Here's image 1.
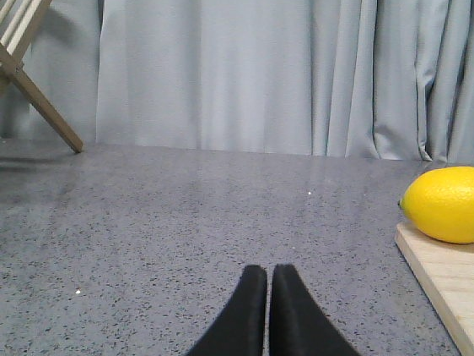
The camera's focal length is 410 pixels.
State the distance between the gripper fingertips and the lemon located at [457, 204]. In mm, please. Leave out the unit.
271
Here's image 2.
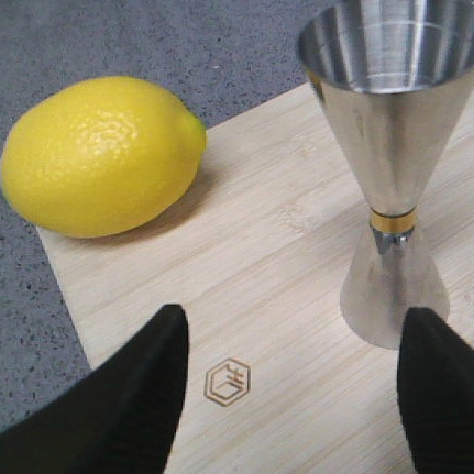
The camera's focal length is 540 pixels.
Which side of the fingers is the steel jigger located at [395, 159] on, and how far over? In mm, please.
right by 26
